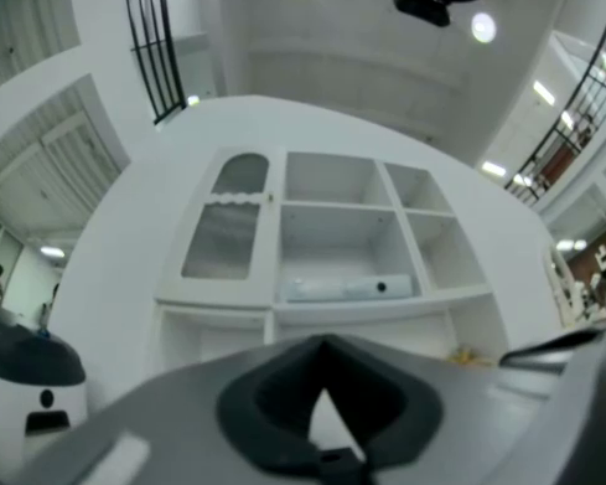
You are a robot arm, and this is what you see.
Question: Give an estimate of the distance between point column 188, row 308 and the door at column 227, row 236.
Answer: Roughly 0.204 metres.

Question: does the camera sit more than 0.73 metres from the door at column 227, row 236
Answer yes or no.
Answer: No

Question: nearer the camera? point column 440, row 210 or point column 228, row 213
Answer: point column 228, row 213

